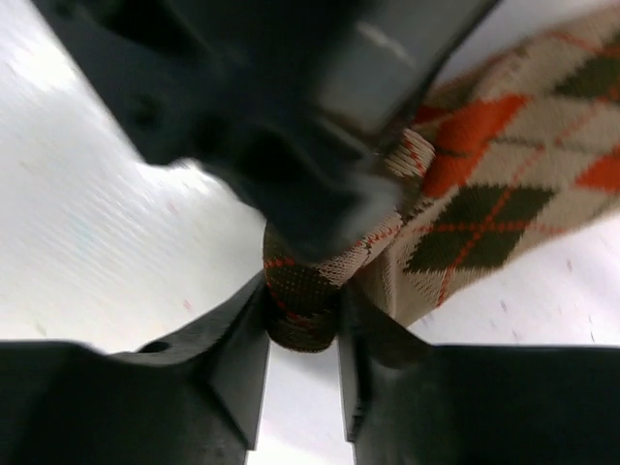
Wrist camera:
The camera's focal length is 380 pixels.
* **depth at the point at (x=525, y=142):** 0.14 m
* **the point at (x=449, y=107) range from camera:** 0.13 m
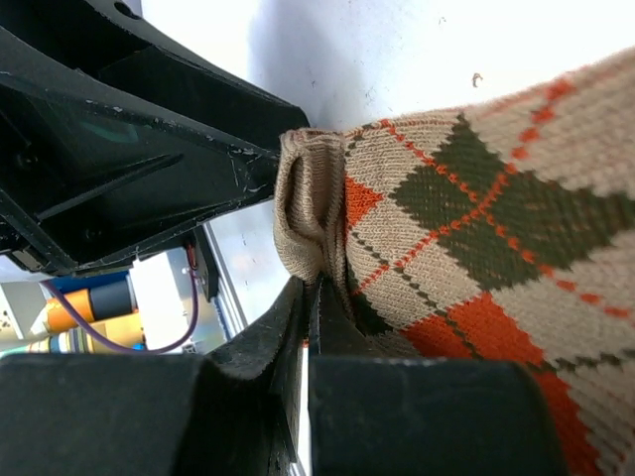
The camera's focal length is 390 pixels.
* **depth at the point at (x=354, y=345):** 0.08 m
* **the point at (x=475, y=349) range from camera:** 0.09 m
